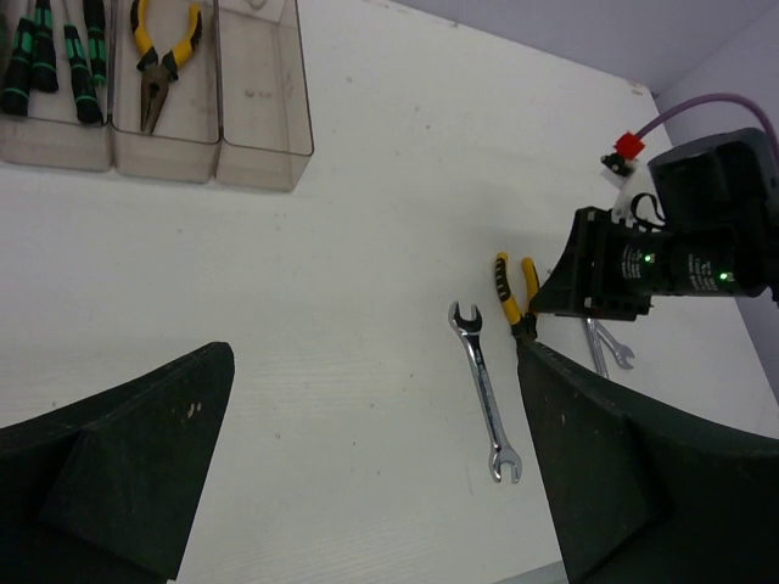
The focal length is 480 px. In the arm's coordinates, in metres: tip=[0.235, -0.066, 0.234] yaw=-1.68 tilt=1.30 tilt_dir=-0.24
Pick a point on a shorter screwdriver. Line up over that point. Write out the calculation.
Shorter screwdriver: at (88, 106)
Going straight down, the gripper lands at: (238, 433)
Error right in the picture ≈ -0.153 m
Error up in the picture ≈ 0.249 m
Picture right, in the arm's axes = (cos(yaw), sin(yaw)) = (cos(-1.68), sin(-1.68)) = (-0.109, -0.994)
Picture up, in the arm's axes = (-sin(yaw), cos(yaw)) = (0.994, -0.109)
Move = error right × picture right + error up × picture up = -0.153 × (-0.109, -0.994) + 0.249 × (0.994, -0.109) = (0.264, 0.125) m
Target = tip + move = (0.235, -0.066) + (0.264, 0.125) = (0.499, 0.059) m
Length of the move = √(0.264² + 0.125²) = 0.292 m
Lined up before moving (within 0.02 m)? 0.292 ≥ 0.02, so no
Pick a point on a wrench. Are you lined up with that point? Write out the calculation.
Wrench: at (504, 455)
Going straight down, the gripper lands at: (238, 433)
Error right in the picture ≈ 0.250 m
Error up in the picture ≈ -0.009 m
Picture right, in the arm's axes = (cos(yaw), sin(yaw)) = (cos(-1.68), sin(-1.68)) = (-0.109, -0.994)
Picture up, in the arm's axes = (-sin(yaw), cos(yaw)) = (0.994, -0.109)
Move = error right × picture right + error up × picture up = 0.250 × (-0.109, -0.994) + (-0.009) × (0.994, -0.109) = (-0.036, -0.248) m
Target = tip + move = (0.235, -0.066) + (-0.036, -0.248) = (0.199, -0.314) m
Length of the move = √((-0.036)² + (-0.248)²) = 0.251 m
Lined up (within 0.02 m)? 0.251 ≥ 0.02, so no
